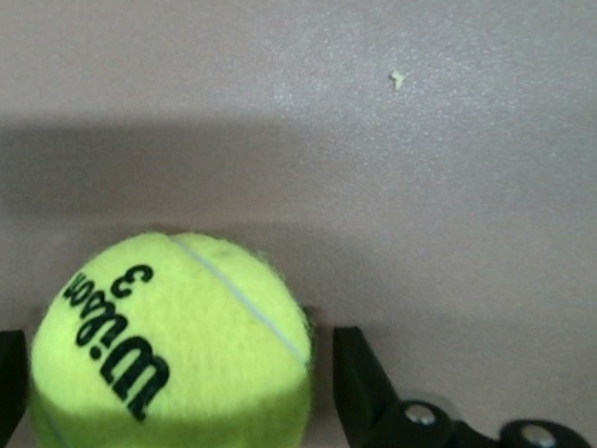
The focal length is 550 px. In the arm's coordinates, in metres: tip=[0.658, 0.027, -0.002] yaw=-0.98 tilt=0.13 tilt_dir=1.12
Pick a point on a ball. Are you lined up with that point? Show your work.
Ball: at (173, 364)
Where the gripper would land: (180, 345)
Error right in the picture ≈ 0.004 m
Error up in the picture ≈ 0.014 m, ignoring height (the point only appears below the landing spot because of the viewpoint)
Picture right, in the arm's axes = (cos(yaw), sin(yaw)) = (cos(-0.98), sin(-0.98)) = (0.557, -0.830)
Picture up, in the arm's axes = (-sin(yaw), cos(yaw)) = (0.830, 0.557)
Move = error right × picture right + error up × picture up = 0.004 × (0.557, -0.830) + 0.014 × (0.830, 0.557) = (0.014, 0.004) m
Target = tip + move = (0.658, 0.027) + (0.014, 0.004) = (0.672, 0.031) m
Length of the move = √(0.014² + 0.004²) = 0.015 m
Lined up (within 0.02 m)? 0.015 < 0.02, so yes
